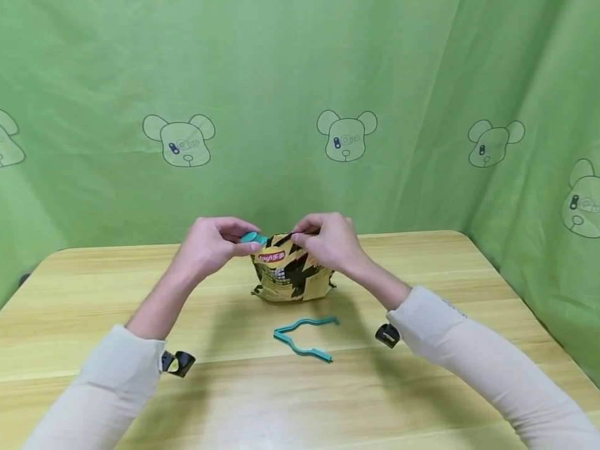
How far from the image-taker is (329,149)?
61.6 centimetres

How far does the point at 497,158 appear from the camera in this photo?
2.141 feet

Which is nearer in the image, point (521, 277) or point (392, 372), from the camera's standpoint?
point (392, 372)

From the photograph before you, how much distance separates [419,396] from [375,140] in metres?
0.51

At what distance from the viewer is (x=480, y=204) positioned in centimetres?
73.9

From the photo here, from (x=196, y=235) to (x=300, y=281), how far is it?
0.21 meters

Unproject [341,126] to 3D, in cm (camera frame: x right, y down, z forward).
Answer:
(8.1, -21.4, 58.7)

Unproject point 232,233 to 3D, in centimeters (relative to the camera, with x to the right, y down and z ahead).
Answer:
(-10.0, 1.4, 45.3)

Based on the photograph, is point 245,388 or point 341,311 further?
point 341,311

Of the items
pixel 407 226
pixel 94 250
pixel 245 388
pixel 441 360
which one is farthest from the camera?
pixel 407 226

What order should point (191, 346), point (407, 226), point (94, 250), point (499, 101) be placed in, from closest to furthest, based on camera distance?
point (191, 346) < point (499, 101) < point (94, 250) < point (407, 226)

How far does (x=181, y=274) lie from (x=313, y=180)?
0.39 m

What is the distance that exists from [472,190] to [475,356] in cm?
53.7

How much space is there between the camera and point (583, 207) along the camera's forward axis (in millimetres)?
439

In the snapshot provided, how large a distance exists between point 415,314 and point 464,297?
0.36m

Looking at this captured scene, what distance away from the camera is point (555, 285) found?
501 mm

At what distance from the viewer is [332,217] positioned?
0.41m

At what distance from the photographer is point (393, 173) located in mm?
671

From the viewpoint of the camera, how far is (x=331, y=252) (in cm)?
38.1

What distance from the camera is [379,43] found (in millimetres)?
498

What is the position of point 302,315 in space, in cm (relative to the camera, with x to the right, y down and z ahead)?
(0.4, 18.9, 56.8)

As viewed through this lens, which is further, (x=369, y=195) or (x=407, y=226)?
(x=407, y=226)

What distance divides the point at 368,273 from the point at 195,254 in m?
0.21
